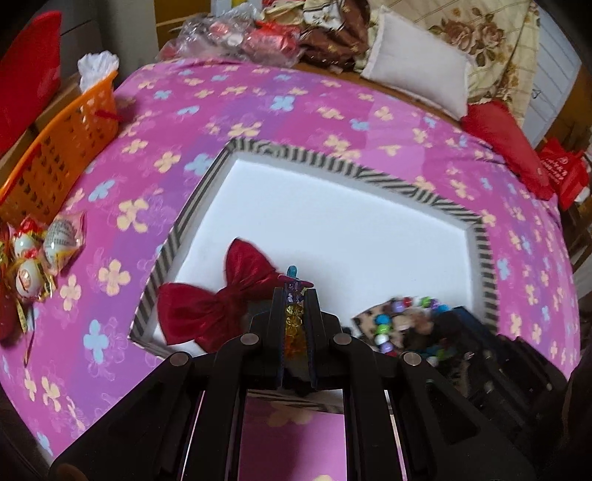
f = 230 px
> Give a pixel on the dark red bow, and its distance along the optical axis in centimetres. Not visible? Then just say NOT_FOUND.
(222, 299), 16 cm
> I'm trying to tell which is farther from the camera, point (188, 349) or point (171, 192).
Point (171, 192).
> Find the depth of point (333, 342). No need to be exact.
8 cm.
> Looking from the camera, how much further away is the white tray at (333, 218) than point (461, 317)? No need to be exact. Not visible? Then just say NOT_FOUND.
11 cm.
